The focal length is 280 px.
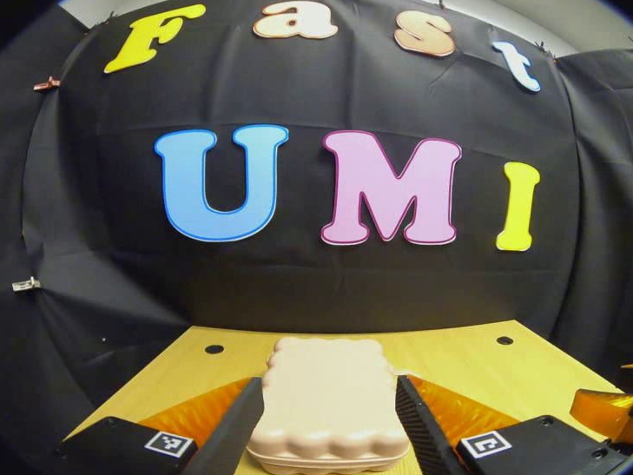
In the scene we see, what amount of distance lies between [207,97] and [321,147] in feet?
1.073

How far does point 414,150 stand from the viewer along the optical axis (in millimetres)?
629

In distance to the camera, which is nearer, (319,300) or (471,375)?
(471,375)

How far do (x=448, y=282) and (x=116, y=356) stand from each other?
1054mm

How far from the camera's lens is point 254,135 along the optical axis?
23.57 inches

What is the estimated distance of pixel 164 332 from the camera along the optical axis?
737 mm

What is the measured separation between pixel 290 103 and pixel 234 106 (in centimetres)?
13.7

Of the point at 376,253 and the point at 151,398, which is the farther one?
the point at 376,253

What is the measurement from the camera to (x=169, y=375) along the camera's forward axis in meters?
0.523

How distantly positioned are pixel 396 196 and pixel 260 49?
1.881 feet

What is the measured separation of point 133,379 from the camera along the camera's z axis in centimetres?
47.3

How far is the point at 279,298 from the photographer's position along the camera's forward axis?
2.360 ft

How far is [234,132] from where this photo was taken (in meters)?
0.596

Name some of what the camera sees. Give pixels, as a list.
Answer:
- small pale-pink hard-shell suitcase (328,404)

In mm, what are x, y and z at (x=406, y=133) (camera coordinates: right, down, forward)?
(220, -298, 622)

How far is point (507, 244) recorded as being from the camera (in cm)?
66.5

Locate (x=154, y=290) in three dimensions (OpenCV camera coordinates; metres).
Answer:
(-0.477, 0.168, 0.704)
